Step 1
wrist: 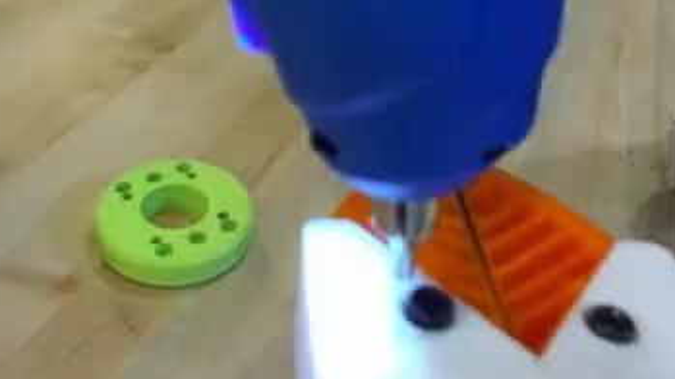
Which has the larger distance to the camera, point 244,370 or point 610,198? Point 610,198
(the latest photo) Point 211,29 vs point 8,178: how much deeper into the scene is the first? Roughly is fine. 174 mm
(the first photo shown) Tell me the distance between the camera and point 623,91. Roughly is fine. 579 mm
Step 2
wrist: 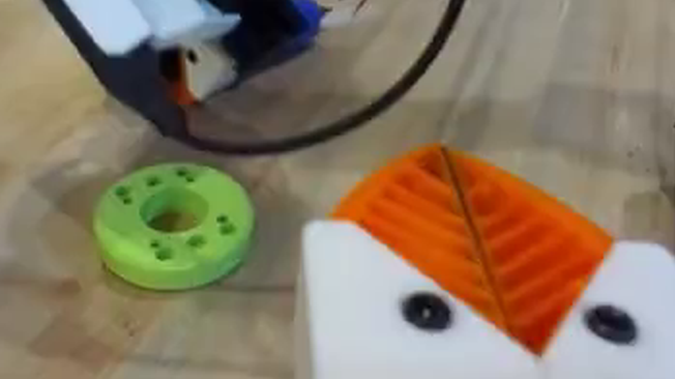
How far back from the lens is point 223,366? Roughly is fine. 341 mm
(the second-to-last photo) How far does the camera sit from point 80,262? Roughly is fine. 376 mm
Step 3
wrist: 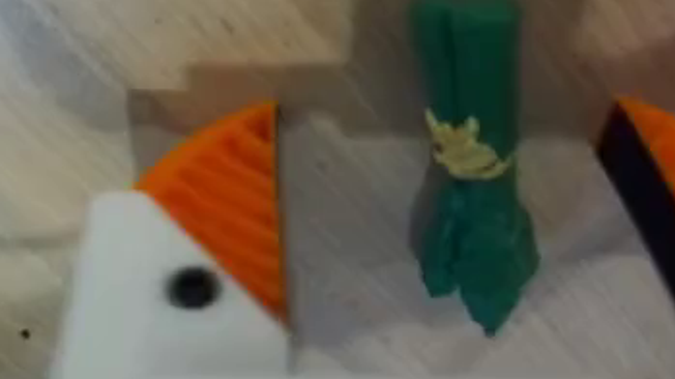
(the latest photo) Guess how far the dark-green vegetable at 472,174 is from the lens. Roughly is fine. 188 mm
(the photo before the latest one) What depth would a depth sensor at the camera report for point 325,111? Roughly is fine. 519 mm
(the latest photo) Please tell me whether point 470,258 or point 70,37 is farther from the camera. Point 470,258
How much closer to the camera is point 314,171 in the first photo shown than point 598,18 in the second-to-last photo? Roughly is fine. 228 mm
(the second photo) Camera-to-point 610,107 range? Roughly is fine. 562 mm
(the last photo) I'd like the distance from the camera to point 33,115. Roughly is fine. 183 mm
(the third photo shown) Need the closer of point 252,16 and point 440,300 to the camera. Point 252,16
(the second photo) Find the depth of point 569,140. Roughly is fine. 521 mm
